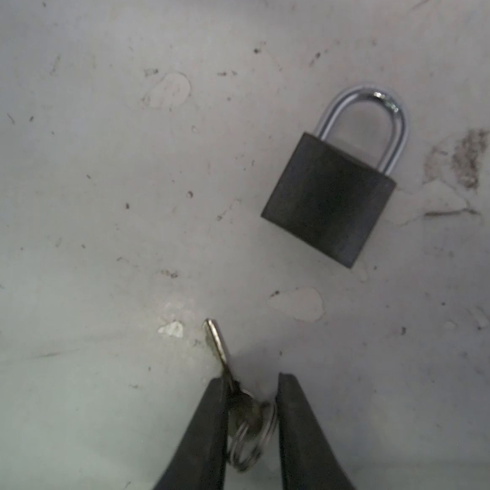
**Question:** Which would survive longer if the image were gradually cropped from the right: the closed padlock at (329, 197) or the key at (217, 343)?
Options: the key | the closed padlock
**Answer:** the key

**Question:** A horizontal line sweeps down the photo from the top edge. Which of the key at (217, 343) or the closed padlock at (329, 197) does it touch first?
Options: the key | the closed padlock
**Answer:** the closed padlock

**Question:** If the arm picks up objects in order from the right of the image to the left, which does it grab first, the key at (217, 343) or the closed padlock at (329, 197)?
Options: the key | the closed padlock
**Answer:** the closed padlock

